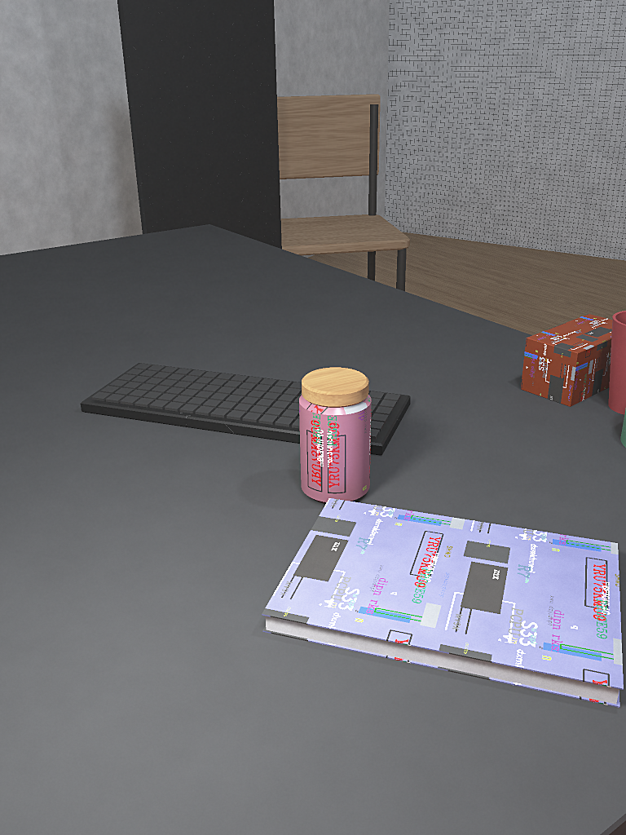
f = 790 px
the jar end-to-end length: 4.6 inches
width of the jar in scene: 2.5 inches
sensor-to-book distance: 22.5 inches
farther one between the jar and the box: the box
